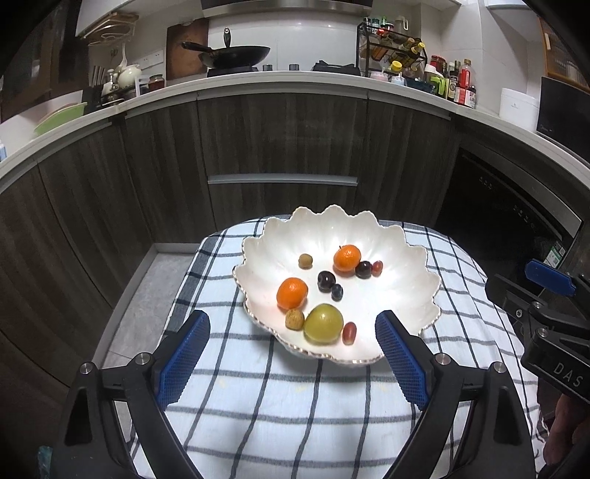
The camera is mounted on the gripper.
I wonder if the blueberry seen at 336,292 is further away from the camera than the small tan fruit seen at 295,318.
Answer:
yes
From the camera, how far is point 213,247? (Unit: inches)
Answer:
It's roughly 15.8 inches from the lens.
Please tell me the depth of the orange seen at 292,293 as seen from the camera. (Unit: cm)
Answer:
Roughly 28.0 centimetres from the viewpoint.
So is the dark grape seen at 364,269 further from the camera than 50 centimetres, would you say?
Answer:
no
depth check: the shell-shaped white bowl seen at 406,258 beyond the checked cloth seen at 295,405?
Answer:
yes
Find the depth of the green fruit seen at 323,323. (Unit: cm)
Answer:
24.4 centimetres from the camera.
